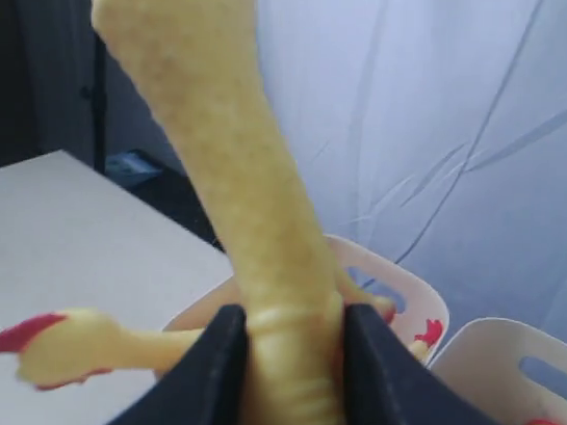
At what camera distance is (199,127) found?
0.114 metres

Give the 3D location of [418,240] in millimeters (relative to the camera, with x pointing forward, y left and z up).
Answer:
(687, -182, -38)

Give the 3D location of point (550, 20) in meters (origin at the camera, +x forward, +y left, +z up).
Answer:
(0.478, -0.252, 0.181)

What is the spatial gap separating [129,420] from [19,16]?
6.382ft

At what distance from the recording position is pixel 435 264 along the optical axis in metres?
0.682

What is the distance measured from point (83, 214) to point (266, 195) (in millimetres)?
732

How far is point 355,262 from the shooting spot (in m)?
0.540

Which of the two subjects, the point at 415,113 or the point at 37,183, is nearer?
the point at 415,113

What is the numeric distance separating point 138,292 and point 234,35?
1.900ft

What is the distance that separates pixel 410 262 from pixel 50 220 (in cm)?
52.2

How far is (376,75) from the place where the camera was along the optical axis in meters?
0.637

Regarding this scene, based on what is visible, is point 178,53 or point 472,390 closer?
point 178,53

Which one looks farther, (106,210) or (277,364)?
(106,210)

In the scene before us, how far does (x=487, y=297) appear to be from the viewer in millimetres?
645

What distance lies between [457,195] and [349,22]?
0.835ft

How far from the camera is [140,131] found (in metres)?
1.380

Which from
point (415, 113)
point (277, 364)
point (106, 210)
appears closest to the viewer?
point (277, 364)

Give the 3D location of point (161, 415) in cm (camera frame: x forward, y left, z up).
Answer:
(7.5, 1.7, -2.9)

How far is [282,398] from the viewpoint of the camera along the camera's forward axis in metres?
0.103

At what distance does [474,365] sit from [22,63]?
5.865 ft

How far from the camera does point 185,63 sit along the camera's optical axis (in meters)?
0.112

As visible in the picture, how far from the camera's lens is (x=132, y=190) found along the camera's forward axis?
4.015ft

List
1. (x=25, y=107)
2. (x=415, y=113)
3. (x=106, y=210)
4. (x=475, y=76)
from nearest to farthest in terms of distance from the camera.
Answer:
(x=475, y=76) → (x=415, y=113) → (x=106, y=210) → (x=25, y=107)
